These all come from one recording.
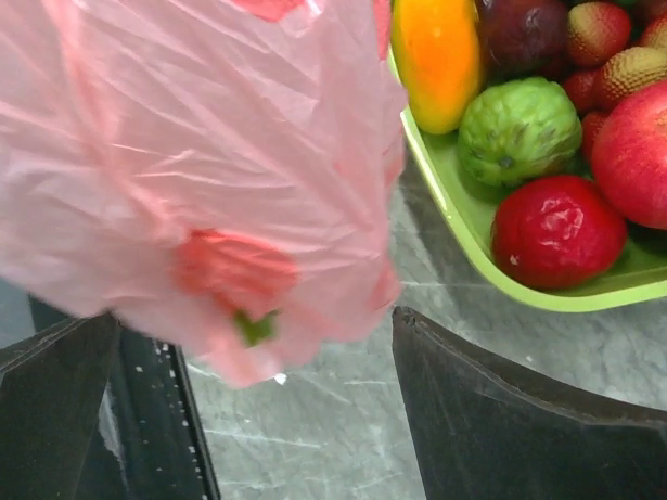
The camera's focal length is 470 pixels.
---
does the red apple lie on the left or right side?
Right.
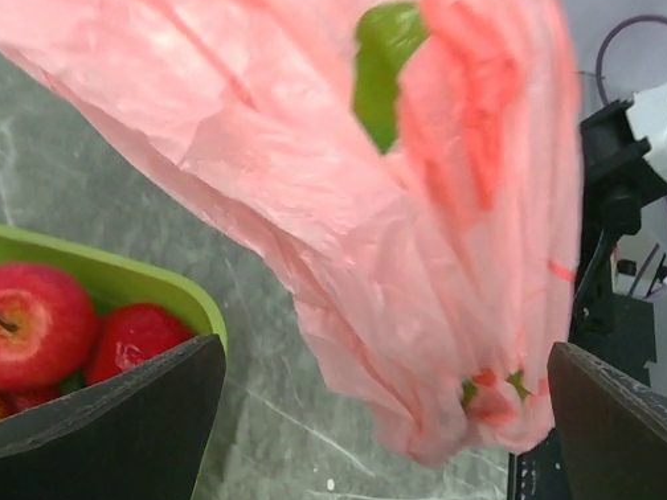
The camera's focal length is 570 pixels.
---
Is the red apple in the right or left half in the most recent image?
Left.
